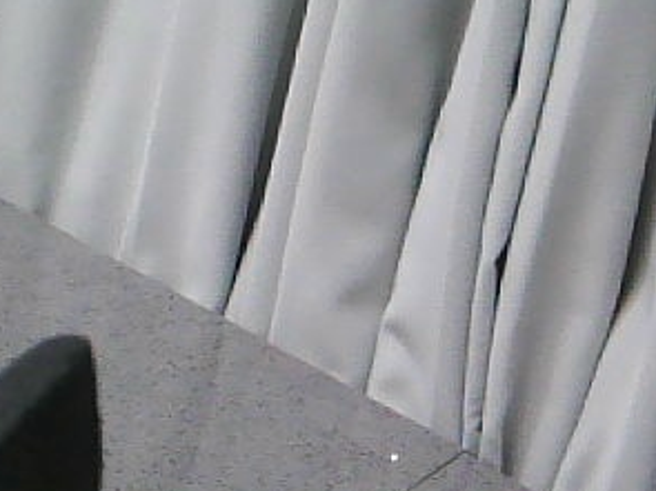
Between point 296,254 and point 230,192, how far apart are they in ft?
0.26

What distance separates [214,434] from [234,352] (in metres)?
0.11

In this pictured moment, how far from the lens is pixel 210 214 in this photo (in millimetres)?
804

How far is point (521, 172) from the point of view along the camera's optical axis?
64.3cm

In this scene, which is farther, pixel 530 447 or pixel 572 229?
pixel 530 447

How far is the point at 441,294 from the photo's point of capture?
0.69m

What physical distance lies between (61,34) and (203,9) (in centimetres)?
15.9

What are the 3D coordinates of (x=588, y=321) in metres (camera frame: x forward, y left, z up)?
(0.657, -0.157, -0.046)

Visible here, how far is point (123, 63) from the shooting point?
34.02 inches

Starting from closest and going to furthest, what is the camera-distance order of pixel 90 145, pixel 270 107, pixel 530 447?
pixel 530 447
pixel 270 107
pixel 90 145

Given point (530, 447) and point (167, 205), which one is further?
point (167, 205)

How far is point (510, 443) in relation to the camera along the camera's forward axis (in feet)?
2.28

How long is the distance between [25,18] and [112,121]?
107 millimetres

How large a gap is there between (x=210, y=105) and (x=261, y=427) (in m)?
0.24

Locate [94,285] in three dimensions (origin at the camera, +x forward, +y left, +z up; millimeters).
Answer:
(811, 164, -26)

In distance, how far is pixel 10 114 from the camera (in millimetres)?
905

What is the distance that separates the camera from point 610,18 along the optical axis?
59.9 centimetres

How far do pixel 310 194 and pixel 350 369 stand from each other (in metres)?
0.12

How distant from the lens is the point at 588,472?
26.18 inches

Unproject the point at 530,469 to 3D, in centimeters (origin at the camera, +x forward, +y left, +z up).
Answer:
(68.9, -12.6, -13.8)

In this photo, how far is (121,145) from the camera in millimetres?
863

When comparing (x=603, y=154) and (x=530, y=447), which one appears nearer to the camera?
(x=603, y=154)

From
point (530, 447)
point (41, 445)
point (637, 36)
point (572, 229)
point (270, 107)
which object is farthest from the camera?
point (270, 107)
